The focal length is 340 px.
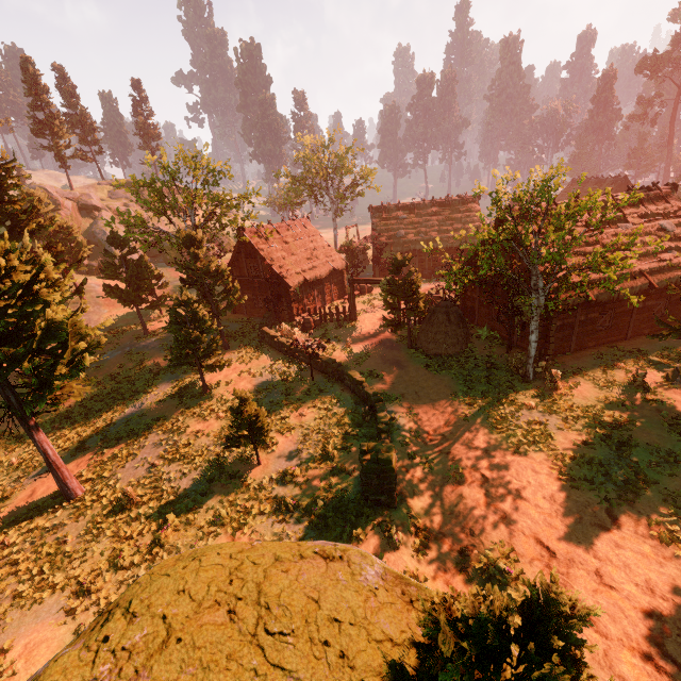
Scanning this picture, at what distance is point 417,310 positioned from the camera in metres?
20.2

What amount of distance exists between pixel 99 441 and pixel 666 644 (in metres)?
22.2

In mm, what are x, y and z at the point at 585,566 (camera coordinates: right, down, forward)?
(6725, 6200, 9336)

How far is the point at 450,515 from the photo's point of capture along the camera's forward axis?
38.3 ft

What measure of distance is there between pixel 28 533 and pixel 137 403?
8.66 m

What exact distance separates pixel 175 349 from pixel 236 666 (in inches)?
691

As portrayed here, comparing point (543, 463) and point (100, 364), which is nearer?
point (543, 463)

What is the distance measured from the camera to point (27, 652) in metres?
8.16

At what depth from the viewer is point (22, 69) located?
45625mm

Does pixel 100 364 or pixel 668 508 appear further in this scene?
pixel 100 364

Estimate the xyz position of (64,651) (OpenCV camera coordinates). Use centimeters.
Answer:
(-341, 385, 421)

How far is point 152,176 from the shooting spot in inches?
1051

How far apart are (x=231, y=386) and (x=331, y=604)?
1671 cm

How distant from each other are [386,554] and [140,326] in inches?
1258

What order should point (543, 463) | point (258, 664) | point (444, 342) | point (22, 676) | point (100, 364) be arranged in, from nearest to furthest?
point (258, 664), point (22, 676), point (543, 463), point (444, 342), point (100, 364)

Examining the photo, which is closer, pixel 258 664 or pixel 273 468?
pixel 258 664

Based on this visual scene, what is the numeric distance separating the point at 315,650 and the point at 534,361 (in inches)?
741

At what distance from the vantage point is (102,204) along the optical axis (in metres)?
49.7

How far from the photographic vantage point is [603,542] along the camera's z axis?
9.87 meters

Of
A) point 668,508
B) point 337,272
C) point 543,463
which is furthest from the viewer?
point 337,272

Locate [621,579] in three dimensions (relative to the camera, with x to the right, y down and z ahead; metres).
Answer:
(7.35, 6.24, 8.89)

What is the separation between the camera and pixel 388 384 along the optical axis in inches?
765

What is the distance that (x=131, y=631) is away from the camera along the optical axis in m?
4.35
